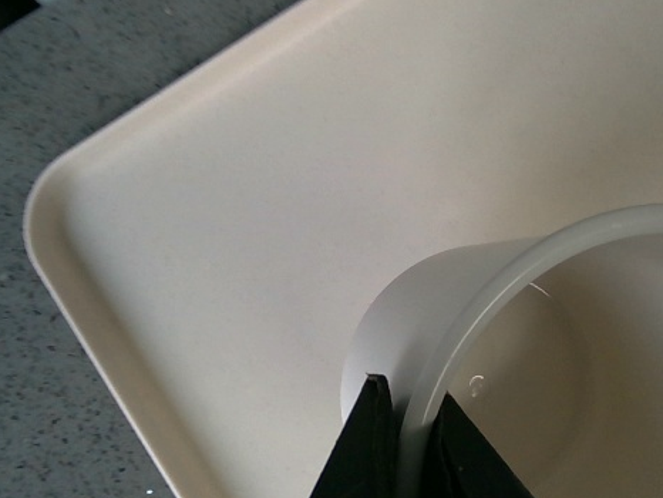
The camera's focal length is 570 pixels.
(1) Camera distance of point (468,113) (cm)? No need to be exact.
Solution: about 24 centimeters
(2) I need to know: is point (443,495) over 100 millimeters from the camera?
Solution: no
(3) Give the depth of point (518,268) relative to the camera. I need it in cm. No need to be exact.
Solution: about 8 centimeters
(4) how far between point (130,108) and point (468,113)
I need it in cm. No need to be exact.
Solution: about 15 centimeters
